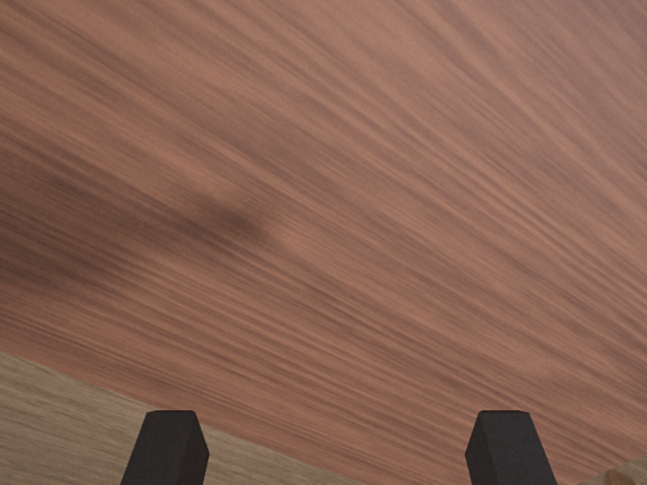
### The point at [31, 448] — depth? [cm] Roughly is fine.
Looks like 198 cm.

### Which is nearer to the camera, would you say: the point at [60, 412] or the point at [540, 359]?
The point at [540, 359], by the look of it.

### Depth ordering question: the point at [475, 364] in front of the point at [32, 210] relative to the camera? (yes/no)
no

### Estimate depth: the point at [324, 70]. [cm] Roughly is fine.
About 16 cm from the camera.

